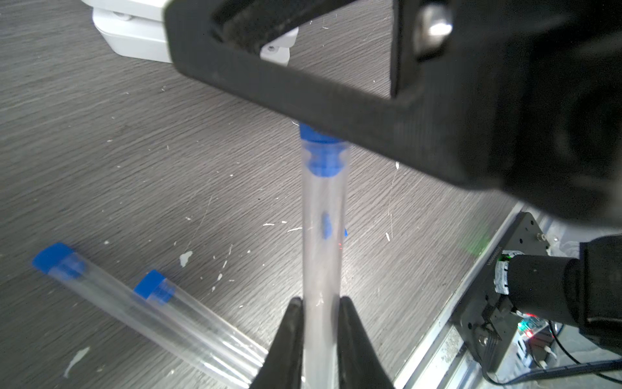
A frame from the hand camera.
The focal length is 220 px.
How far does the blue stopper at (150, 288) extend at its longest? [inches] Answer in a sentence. Along its longest axis, the blue stopper at (150, 288) measures 0.9 in.
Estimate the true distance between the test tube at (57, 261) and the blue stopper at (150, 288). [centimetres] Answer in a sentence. The distance from the test tube at (57, 261) to the blue stopper at (150, 288) is 5.1 cm.
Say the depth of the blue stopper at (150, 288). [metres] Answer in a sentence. The depth of the blue stopper at (150, 288) is 0.147 m.
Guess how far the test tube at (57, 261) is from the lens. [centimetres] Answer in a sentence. The z-distance from the camera to the test tube at (57, 261) is 13.0 cm.
